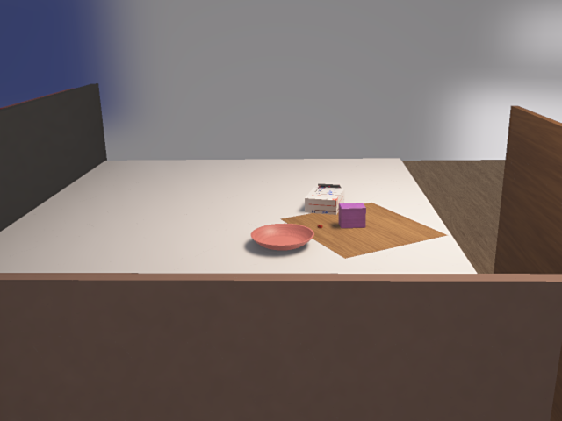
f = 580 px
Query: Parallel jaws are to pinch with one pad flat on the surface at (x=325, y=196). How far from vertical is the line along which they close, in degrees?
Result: 2
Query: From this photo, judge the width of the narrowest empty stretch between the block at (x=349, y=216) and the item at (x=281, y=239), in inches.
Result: 3.3
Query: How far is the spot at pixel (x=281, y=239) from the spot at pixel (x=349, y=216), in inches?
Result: 6.1
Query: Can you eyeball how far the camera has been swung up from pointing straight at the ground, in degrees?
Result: 72
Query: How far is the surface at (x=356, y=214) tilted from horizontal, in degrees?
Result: 90
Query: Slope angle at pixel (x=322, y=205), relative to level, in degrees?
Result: 90
